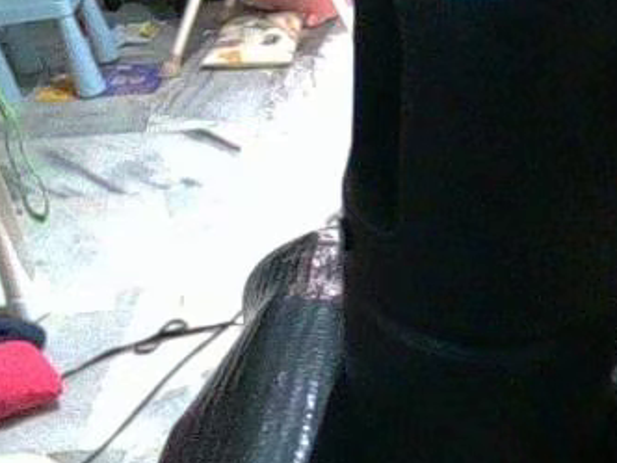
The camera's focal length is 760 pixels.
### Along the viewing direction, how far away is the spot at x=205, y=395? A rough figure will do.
0.07 m

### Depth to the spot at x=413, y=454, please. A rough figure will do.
0.06 m

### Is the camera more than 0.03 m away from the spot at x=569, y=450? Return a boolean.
true

